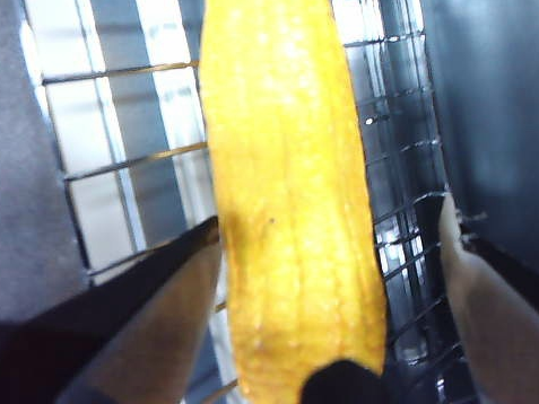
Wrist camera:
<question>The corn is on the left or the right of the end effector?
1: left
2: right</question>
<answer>1</answer>
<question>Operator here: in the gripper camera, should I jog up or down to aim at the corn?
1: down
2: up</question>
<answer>2</answer>
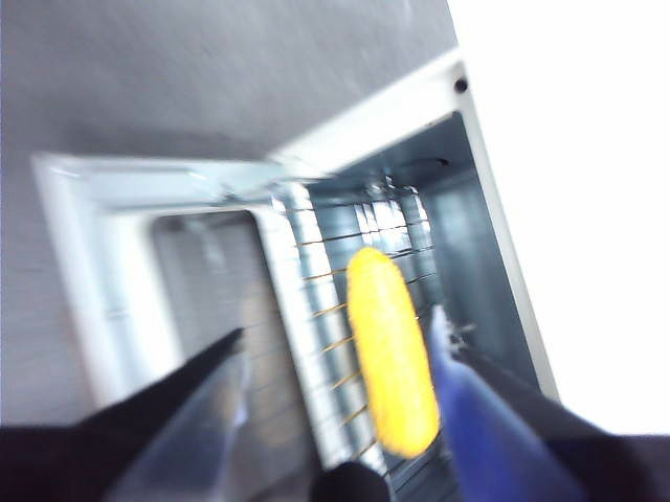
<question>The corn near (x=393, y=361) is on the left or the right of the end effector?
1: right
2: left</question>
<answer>1</answer>
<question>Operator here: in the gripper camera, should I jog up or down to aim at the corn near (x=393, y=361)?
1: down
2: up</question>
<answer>1</answer>
